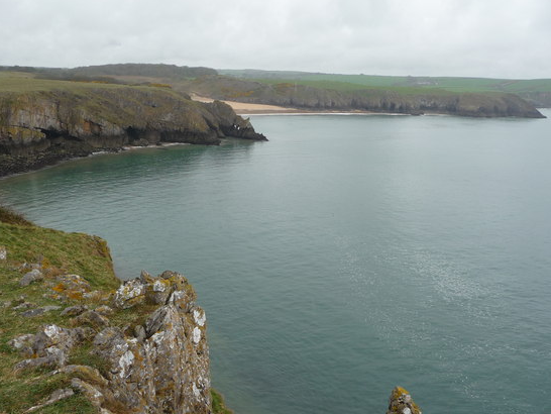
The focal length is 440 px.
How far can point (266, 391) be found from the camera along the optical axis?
24.0 metres

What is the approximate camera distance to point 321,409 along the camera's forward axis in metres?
22.8

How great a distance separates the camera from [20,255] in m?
28.6

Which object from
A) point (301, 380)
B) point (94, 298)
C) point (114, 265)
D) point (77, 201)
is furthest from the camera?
point (77, 201)

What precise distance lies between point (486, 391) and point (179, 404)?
17.7 meters

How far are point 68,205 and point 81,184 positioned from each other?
1295 cm

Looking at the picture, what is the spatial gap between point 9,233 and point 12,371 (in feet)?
73.4

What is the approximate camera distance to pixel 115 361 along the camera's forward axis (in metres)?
14.0

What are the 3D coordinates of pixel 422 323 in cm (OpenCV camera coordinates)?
(1038, 826, 3122)

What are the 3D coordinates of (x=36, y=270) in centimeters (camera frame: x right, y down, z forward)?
(-1188, 315, 2178)

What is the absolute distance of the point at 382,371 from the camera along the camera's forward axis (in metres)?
25.9

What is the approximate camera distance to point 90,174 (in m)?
77.1

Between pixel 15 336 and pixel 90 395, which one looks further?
pixel 15 336

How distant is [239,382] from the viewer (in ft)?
81.2

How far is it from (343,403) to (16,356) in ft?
53.1

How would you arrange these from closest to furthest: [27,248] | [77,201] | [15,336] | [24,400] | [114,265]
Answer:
[24,400] < [15,336] < [27,248] < [114,265] < [77,201]

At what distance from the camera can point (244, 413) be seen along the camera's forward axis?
22328mm

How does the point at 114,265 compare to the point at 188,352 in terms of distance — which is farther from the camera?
the point at 114,265

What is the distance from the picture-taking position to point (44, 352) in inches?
549

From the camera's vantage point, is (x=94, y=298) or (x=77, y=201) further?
(x=77, y=201)

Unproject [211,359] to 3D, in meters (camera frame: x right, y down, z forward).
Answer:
(-3.91, 9.34, 26.69)

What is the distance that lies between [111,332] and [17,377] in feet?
10.5

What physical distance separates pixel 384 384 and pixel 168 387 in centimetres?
1415
